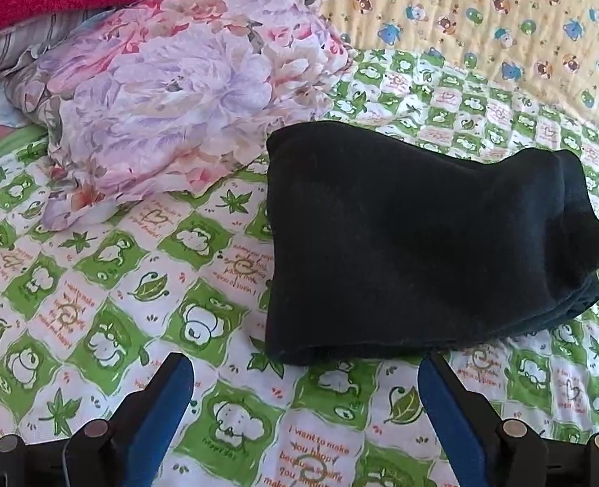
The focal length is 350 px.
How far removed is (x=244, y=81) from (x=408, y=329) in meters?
0.30

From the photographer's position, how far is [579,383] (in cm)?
16.8

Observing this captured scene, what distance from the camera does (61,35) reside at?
25.4 centimetres

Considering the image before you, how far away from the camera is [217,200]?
0.844 ft

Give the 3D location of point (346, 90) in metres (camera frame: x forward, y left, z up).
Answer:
(0.424, -0.062, 0.204)

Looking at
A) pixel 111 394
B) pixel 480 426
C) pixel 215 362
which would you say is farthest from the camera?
pixel 215 362

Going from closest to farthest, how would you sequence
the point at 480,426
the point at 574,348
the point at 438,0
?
the point at 480,426
the point at 574,348
the point at 438,0

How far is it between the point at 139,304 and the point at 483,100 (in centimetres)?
48.4

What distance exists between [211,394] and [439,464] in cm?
12.0

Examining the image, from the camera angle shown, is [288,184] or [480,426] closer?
[480,426]

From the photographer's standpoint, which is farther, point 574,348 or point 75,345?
point 574,348

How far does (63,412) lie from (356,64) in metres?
0.50

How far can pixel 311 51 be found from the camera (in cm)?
38.7

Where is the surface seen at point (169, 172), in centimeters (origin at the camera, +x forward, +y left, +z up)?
(24.6, 9.9, 5.5)

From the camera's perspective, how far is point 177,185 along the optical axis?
0.24 m

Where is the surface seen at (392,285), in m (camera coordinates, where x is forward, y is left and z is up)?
(0.159, -0.044, -0.020)

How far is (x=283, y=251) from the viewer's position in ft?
0.55

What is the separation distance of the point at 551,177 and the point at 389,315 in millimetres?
158

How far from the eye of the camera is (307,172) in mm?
196

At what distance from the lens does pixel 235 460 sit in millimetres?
132

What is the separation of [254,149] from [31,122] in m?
0.25

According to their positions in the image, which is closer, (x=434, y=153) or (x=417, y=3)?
(x=434, y=153)

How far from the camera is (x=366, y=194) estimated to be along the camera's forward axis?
186mm
